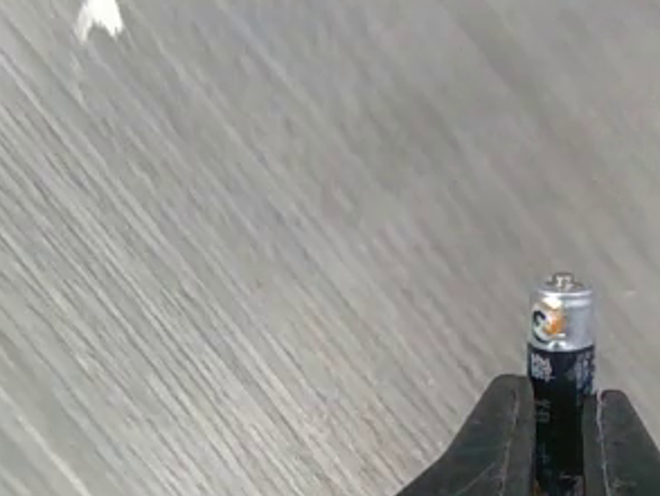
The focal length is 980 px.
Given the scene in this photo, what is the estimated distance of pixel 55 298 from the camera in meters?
0.238

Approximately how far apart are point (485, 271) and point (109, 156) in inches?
3.43

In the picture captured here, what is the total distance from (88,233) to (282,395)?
0.183 ft

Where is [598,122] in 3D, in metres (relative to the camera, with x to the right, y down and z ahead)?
(0.061, -0.029, 0.217)

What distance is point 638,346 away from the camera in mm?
215

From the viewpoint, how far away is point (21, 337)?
0.240m

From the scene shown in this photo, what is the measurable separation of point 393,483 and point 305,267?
5.3 centimetres

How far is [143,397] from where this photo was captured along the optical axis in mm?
235

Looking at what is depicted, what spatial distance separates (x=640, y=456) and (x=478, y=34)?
0.137 metres

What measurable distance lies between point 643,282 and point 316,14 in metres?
0.095

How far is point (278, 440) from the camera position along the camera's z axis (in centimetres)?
22.9

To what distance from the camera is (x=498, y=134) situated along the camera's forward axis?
22.1 centimetres

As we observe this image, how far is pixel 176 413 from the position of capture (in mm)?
233

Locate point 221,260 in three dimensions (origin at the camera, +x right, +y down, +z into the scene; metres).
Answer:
(-0.023, 0.003, 0.232)

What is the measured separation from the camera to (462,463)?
107mm

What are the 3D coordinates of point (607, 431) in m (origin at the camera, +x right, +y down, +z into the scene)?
(0.034, 0.022, 0.115)

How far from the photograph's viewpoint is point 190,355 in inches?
9.17

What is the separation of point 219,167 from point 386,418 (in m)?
0.067
